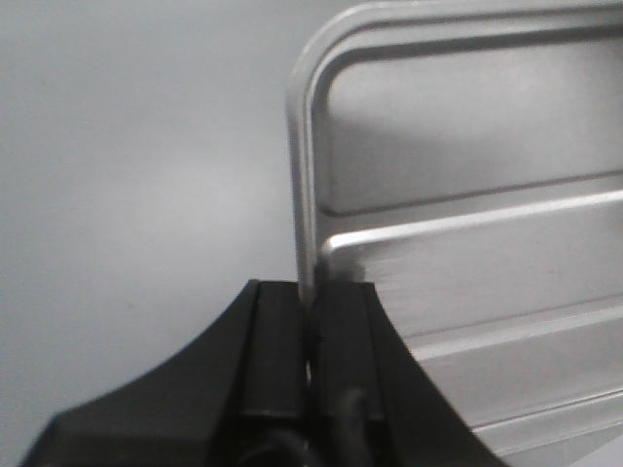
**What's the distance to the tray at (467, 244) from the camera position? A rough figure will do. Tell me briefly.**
The tray at (467, 244) appears at a camera distance of 15 centimeters.

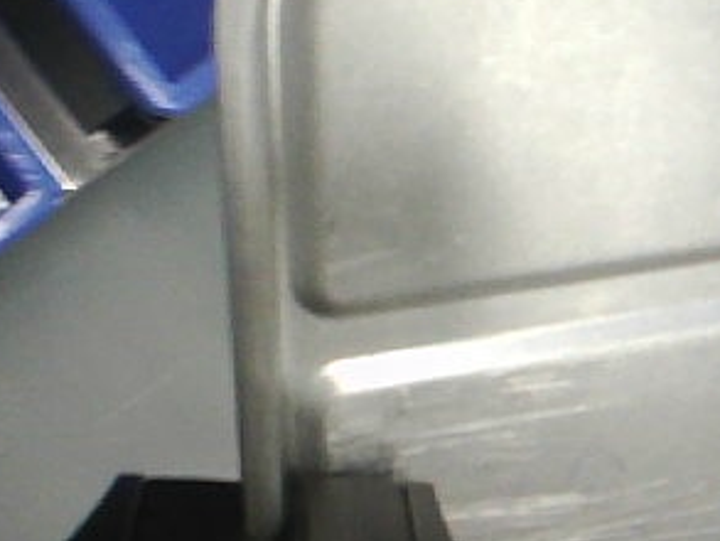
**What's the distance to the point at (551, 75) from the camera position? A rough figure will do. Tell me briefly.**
The point at (551, 75) appears at a camera distance of 13 centimeters.

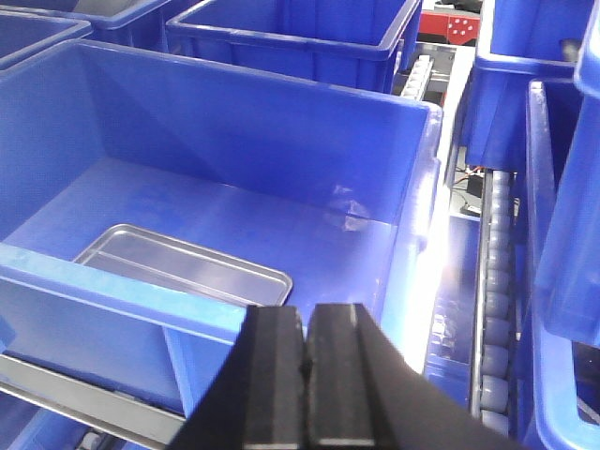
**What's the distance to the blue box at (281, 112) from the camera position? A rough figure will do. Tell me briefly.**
The blue box at (281, 112) appears at a camera distance of 54 centimeters.

